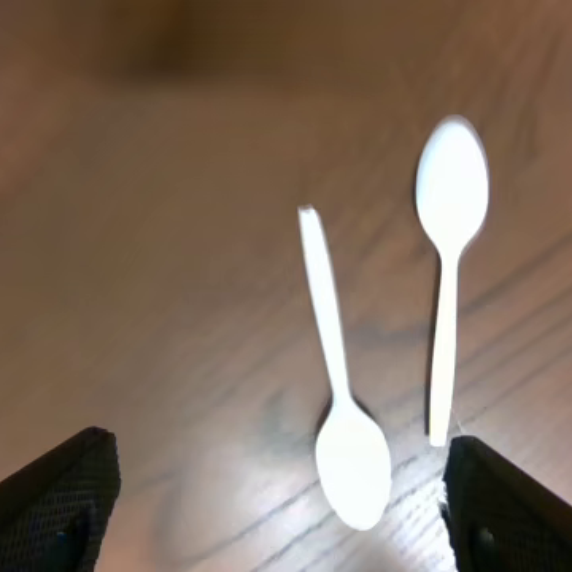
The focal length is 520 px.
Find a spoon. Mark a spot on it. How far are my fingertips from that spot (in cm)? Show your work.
Where the fingertips would meet: at (276, 473), depth ≈ 9.5 cm
Spoon: at (453, 164), depth ≈ 26.1 cm
Ahead = object depth − fingertip depth = 26.1 − 9.5 = 16.6 cm
Right of the fingertips ≈ 8.9 cm
Down from the fingertips ≈ -9.5 cm
Distance = √(ahead² + right² + down²) = √(16.6² + 8.9² + (-9.5)²) = 21.1 cm
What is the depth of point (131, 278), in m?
0.27
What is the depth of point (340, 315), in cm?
27.2
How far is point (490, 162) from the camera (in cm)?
26.1
